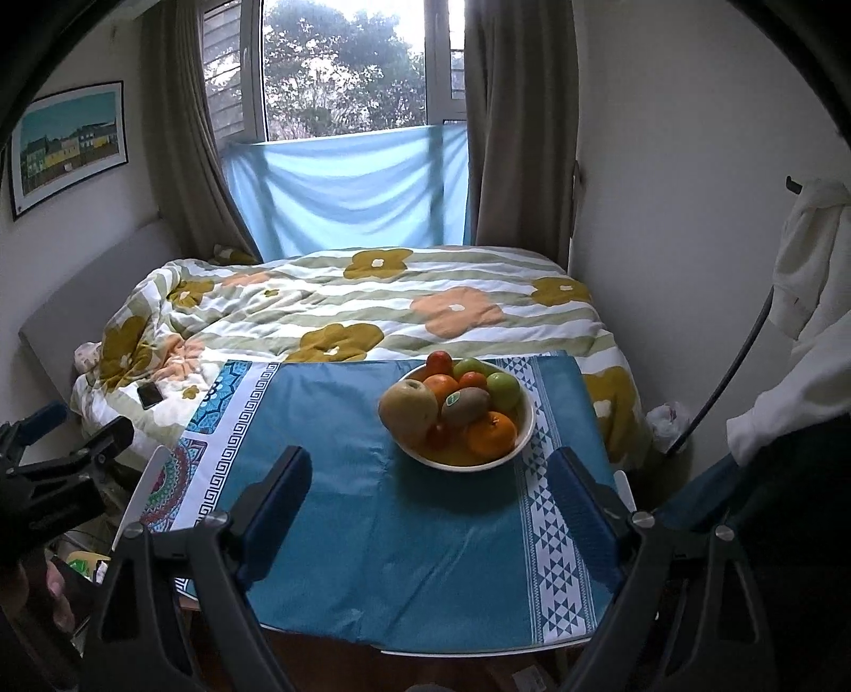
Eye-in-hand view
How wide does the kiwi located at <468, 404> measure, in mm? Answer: 41
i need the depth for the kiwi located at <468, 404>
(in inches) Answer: 15.2
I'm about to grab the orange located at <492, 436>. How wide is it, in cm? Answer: 6.0
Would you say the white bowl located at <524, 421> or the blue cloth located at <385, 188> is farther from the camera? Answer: blue cloth
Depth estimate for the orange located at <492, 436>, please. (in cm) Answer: 37.1
